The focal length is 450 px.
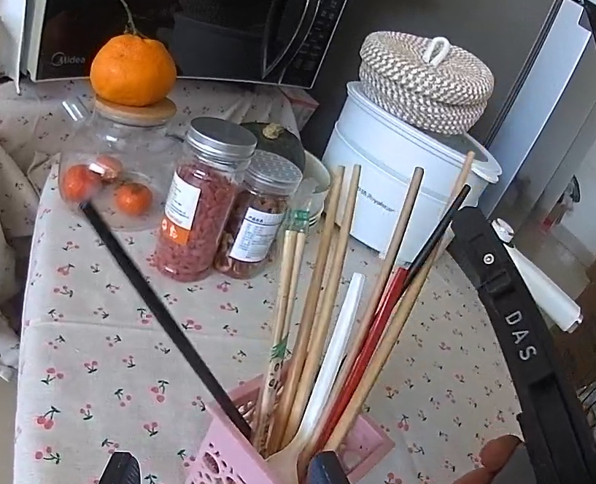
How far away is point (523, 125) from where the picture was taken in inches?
26.60

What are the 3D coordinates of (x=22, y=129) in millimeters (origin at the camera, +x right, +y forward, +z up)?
(-313, 451, 153)

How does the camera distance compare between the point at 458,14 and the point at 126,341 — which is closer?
the point at 126,341

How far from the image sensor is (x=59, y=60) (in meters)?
0.415

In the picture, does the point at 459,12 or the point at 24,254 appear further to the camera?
the point at 459,12

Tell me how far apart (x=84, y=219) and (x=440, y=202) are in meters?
0.416

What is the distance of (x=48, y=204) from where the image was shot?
0.442 metres

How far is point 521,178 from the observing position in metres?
0.764

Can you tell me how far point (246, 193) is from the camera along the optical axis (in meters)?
0.404

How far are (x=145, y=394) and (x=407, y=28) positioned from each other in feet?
2.555

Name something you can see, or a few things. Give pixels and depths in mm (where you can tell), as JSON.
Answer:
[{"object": "black chopstick", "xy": [160, 318]}, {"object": "white spoon", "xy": [331, 362], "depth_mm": 233}]

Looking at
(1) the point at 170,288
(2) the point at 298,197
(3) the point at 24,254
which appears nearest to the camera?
(1) the point at 170,288

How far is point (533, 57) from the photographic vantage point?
25.15 inches

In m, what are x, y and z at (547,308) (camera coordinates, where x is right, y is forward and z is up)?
(0.343, 0.540, -0.069)

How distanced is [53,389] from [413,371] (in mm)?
350

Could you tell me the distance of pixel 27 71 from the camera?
403mm

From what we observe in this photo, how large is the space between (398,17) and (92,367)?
0.800m

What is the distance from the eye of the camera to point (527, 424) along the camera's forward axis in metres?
0.128
